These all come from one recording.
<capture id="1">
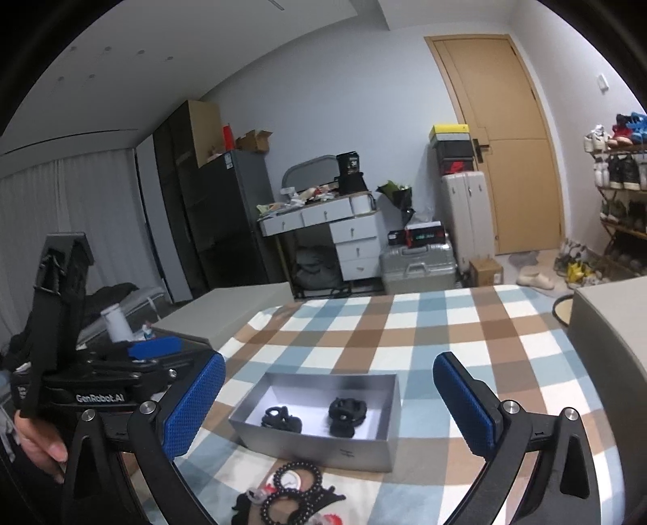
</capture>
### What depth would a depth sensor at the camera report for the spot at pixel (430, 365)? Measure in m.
It's about 0.34 m away.

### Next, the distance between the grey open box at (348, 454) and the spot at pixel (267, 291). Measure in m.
I get 0.62 m.

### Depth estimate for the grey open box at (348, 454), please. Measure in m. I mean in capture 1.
Around 0.20 m.

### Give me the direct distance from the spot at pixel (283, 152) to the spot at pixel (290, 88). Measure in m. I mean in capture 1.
Approximately 0.70 m.

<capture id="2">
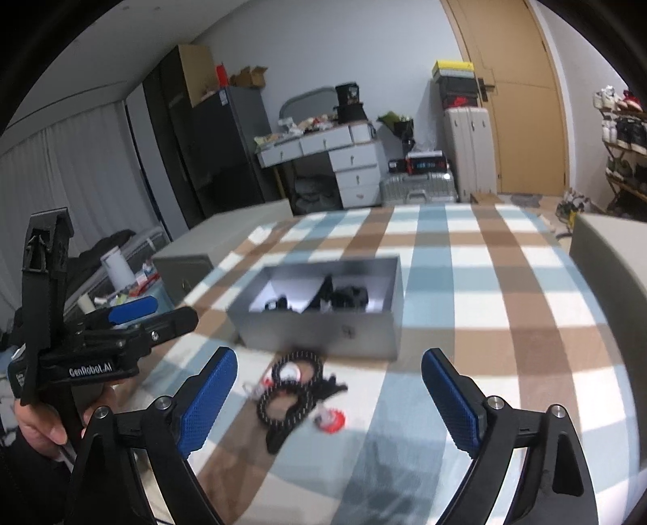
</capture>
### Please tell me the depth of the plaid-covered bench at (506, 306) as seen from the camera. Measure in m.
The plaid-covered bench at (506, 306) sits about 0.24 m away.

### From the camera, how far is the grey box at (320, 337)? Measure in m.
Around 0.24 m.

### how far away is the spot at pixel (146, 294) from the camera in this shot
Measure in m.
Its depth is about 0.79 m.

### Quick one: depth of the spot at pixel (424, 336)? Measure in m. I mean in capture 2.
0.24 m.

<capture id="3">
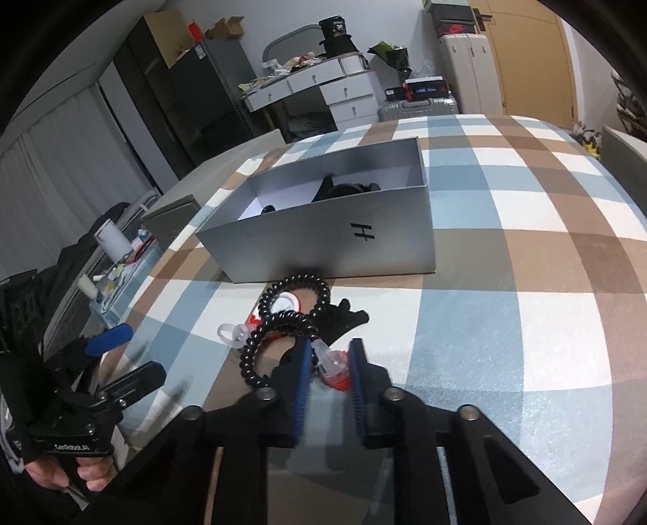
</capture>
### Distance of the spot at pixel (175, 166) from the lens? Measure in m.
2.21 m.

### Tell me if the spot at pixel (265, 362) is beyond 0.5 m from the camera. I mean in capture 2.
No.

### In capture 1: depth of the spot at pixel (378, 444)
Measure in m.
I'd say 0.18 m.

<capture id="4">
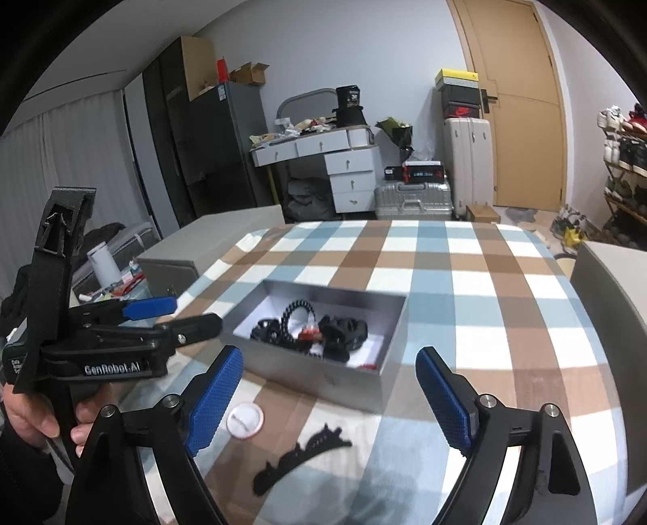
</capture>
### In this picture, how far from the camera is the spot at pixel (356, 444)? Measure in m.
I'd estimate 0.17 m.

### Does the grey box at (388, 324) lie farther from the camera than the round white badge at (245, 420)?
Yes.

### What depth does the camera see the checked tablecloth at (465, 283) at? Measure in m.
Around 0.33 m.

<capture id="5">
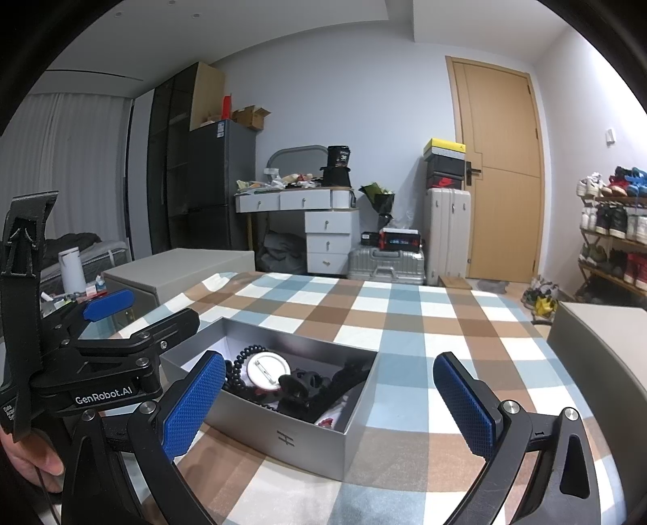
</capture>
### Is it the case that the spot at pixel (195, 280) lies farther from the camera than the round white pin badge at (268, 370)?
Yes.

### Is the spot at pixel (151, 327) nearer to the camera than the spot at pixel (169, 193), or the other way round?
The spot at pixel (151, 327) is the nearer one.

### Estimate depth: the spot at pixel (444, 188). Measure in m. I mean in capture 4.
Roughly 1.26 m.

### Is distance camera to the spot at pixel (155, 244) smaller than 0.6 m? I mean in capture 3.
No.

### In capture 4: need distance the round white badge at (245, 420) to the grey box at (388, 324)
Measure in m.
Around 0.18 m, point to point.

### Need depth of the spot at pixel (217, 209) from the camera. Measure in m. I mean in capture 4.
Approximately 2.18 m.

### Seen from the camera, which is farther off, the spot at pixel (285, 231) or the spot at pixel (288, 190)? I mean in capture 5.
the spot at pixel (285, 231)

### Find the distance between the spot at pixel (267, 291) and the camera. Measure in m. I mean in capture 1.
Estimated at 0.76 m.

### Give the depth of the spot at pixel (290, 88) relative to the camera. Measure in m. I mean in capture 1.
I'd estimate 1.90 m.

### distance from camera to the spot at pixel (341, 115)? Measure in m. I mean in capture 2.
Its depth is about 1.52 m.

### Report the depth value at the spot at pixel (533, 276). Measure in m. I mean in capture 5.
Depth: 1.79 m.

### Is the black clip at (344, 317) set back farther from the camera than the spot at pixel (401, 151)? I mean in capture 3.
No.

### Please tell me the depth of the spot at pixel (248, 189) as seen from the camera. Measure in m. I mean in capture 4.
About 1.92 m.

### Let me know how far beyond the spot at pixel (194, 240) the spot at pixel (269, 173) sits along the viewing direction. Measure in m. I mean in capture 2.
Approximately 1.34 m.

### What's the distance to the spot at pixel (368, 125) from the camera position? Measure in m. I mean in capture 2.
Roughly 1.53 m from the viewpoint.

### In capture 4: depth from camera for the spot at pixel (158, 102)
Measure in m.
It's about 1.66 m away.

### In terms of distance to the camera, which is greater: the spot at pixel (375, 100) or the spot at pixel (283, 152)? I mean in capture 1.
The farther one is the spot at pixel (283, 152).

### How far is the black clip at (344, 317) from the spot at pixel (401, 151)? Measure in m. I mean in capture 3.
I get 0.15 m.

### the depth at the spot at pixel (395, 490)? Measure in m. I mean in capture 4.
Maybe 0.13 m.

